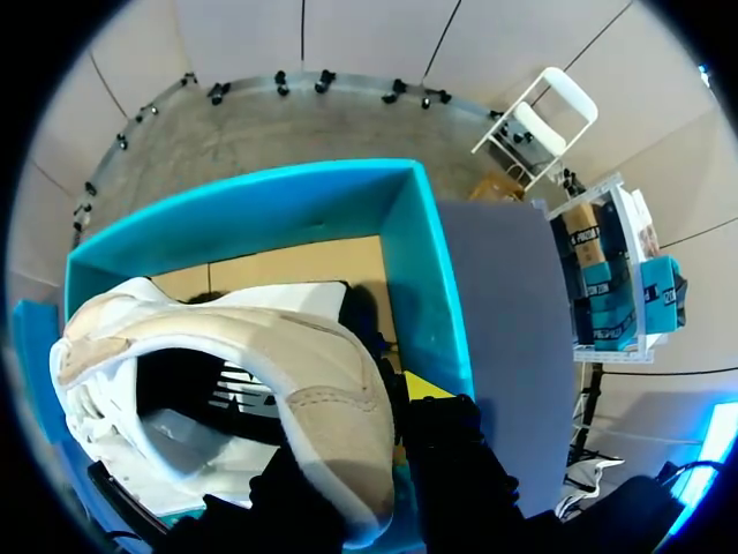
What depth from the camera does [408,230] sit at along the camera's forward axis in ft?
0.606

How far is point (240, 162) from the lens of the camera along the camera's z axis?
1038 mm

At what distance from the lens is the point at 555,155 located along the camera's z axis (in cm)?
101.4

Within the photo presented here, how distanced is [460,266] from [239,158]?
4.414ft

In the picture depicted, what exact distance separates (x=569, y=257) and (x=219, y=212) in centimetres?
134.2

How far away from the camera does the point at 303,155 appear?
1.113 metres

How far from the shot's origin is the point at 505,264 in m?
0.327

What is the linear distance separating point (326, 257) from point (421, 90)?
177.2 centimetres

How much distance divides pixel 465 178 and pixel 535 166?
2.676 ft

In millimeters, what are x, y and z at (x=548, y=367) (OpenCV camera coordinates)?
(266, 136, 315)

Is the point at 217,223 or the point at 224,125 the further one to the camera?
the point at 224,125

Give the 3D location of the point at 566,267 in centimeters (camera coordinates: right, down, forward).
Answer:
(93.8, -8.7, 100.1)

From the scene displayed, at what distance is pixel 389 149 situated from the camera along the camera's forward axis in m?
1.220

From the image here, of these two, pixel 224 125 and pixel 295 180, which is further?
pixel 224 125

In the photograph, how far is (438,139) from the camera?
1.319 meters

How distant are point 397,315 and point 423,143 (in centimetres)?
137.0

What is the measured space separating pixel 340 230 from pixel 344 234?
1.5 cm

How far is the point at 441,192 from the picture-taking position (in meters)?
1.233

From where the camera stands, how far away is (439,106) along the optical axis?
1.399 meters

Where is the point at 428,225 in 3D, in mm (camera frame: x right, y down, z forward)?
(28, -37, 151)

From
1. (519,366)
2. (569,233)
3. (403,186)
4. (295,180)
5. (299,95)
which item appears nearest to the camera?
(295,180)

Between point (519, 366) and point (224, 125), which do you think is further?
point (224, 125)

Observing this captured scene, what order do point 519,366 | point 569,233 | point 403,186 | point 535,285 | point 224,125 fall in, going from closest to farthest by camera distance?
point 403,186, point 519,366, point 535,285, point 569,233, point 224,125
